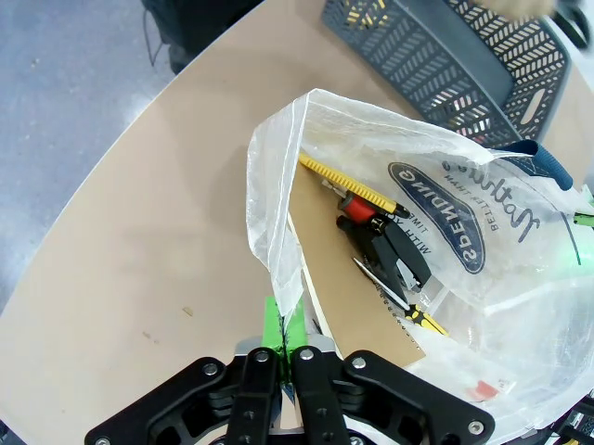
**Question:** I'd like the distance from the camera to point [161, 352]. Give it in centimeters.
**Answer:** Roughly 35.4 centimeters

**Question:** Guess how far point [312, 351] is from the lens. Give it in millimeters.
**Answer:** Roughly 106 millimeters

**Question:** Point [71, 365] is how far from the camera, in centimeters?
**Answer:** Roughly 33.3 centimeters

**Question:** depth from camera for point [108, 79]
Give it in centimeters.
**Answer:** Roughly 112.8 centimeters

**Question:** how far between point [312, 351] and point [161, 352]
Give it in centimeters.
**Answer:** Roughly 31.5 centimeters

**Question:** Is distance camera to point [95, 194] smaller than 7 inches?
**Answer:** No

